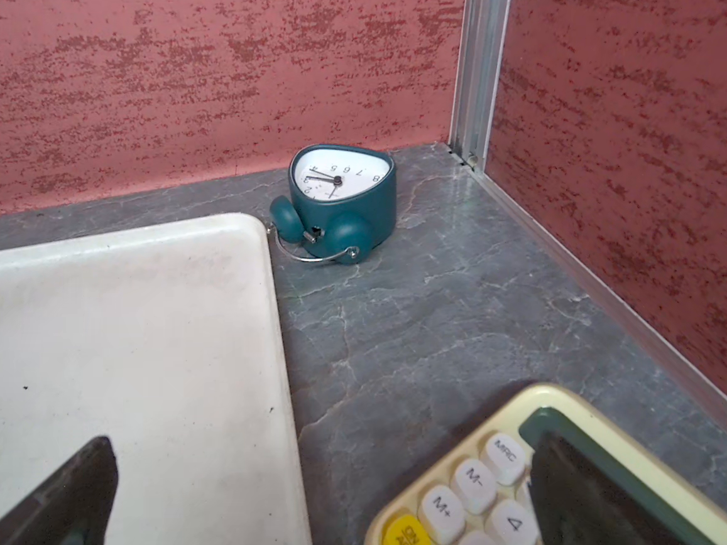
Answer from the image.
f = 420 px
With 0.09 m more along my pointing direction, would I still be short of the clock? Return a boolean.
True
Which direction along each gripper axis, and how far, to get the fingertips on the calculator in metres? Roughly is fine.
Right by 0.05 m, then down by 0.00 m, then back by 0.01 m
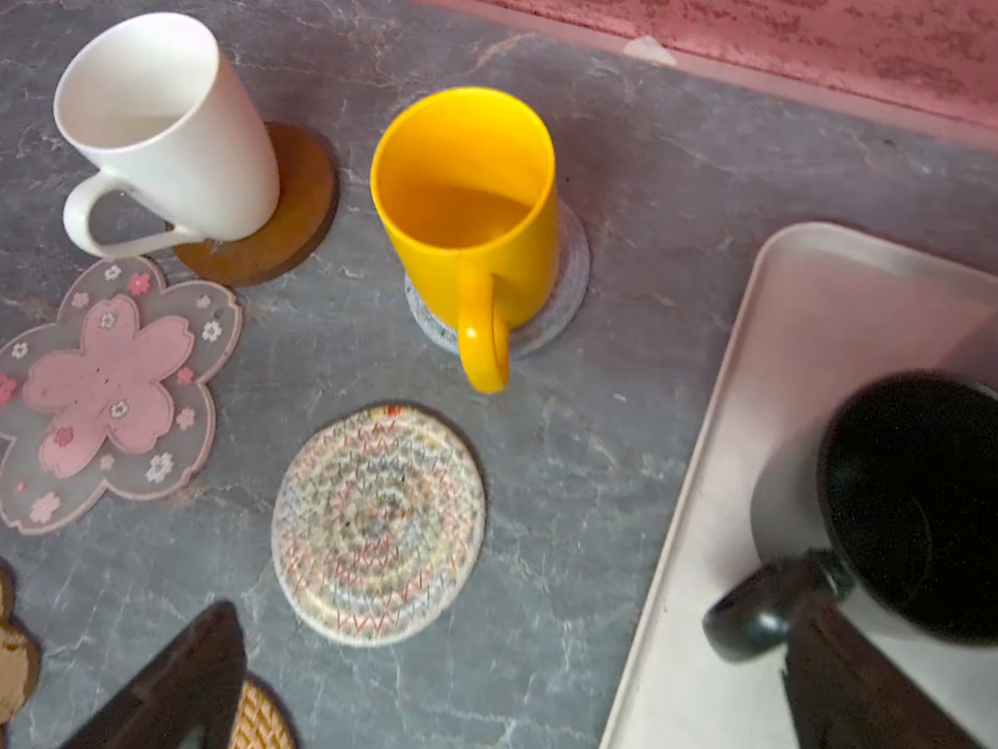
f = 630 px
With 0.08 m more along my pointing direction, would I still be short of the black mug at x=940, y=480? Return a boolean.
True
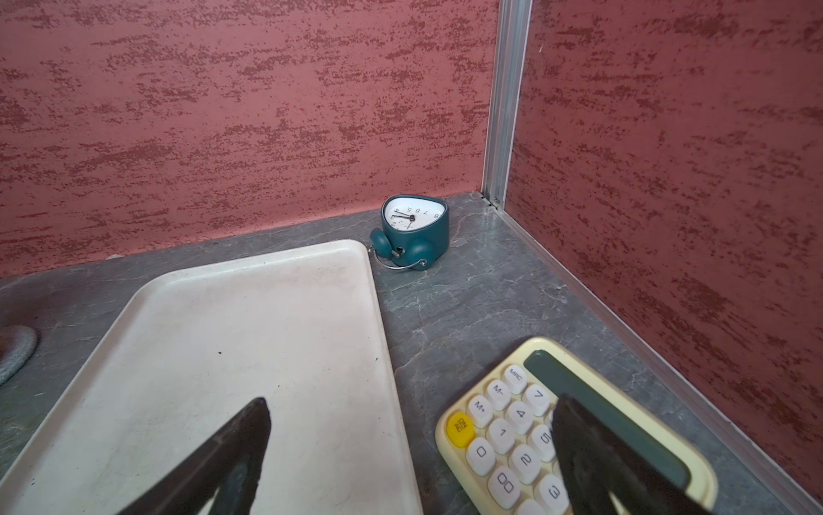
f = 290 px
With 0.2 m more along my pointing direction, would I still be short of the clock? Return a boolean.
True
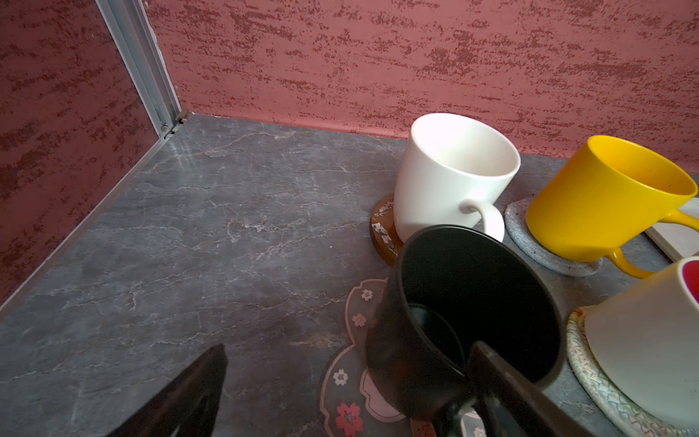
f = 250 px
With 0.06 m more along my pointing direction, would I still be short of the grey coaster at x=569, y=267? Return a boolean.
True
